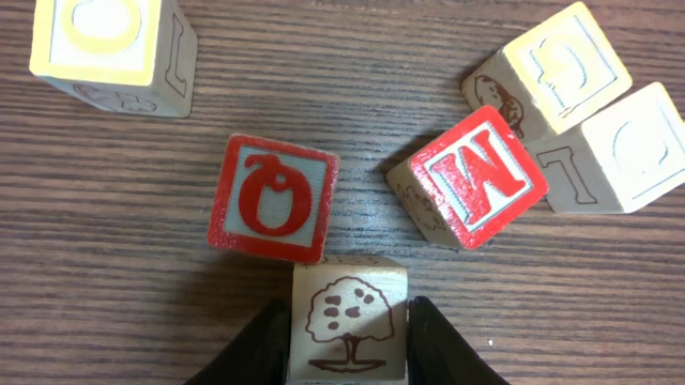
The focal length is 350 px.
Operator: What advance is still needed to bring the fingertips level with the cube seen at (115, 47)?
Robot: 2.5 cm.
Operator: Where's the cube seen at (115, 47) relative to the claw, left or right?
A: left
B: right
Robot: A
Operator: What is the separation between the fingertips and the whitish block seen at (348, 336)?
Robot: 0.8 cm.
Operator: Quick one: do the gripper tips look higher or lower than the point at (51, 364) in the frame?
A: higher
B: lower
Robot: A
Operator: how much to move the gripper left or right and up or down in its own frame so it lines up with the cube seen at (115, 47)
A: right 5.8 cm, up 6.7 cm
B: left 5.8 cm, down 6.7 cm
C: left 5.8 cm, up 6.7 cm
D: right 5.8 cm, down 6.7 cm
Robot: C
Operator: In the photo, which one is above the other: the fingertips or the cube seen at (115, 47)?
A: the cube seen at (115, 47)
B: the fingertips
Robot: A
